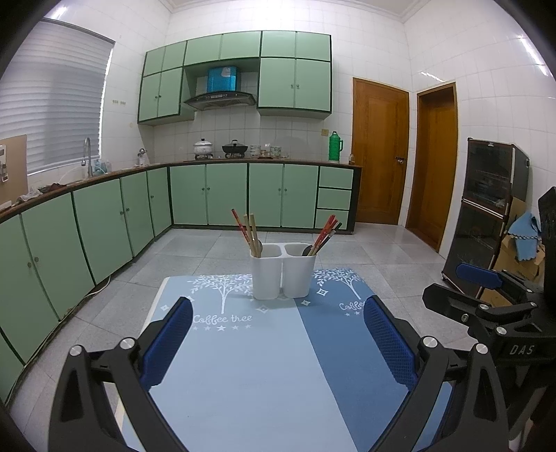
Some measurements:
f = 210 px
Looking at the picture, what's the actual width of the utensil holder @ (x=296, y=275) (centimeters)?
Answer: 7.2 centimeters
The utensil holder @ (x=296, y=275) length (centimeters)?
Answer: 13.6 centimeters
